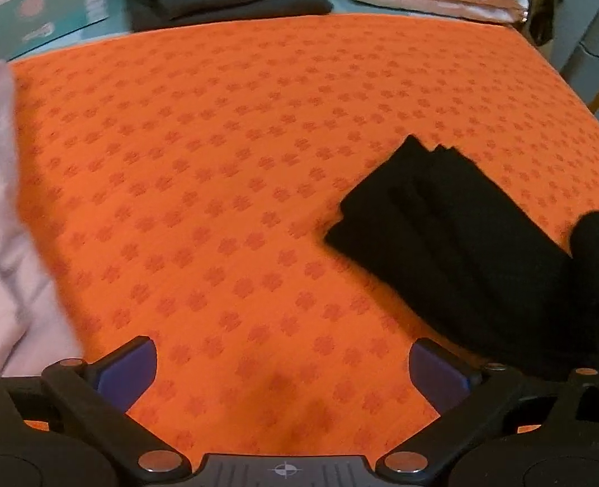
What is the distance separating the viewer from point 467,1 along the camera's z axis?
0.460 m

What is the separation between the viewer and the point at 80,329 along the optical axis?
0.671 feet

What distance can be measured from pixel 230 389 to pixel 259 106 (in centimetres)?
21.7

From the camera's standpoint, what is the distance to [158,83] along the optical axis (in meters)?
0.315

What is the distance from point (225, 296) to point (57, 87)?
0.240 metres

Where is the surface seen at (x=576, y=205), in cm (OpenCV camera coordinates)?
(26.5, -3.5, 33.6)

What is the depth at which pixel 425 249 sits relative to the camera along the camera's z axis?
0.809ft

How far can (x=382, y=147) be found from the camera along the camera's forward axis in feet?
1.044

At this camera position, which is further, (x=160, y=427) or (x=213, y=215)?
(x=213, y=215)

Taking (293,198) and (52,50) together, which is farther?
(52,50)

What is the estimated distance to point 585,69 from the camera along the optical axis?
0.998 m

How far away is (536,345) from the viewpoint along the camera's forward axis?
219 millimetres

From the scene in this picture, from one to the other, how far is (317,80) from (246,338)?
235 millimetres

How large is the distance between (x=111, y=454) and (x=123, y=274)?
182mm

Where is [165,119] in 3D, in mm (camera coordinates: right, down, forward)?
(-100, -93, 294)

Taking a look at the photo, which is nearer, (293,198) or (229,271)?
(229,271)

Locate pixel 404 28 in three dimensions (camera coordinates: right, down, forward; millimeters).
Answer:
(125, -250, 434)

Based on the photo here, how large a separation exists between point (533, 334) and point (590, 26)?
1244mm

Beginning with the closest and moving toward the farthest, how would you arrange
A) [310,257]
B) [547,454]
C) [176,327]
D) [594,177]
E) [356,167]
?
1. [547,454]
2. [176,327]
3. [310,257]
4. [356,167]
5. [594,177]

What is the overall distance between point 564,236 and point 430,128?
15.2 cm

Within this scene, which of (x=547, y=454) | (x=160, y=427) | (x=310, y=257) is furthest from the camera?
(x=310, y=257)

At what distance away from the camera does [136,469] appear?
0.057 metres

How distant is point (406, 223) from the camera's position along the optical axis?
0.830 feet
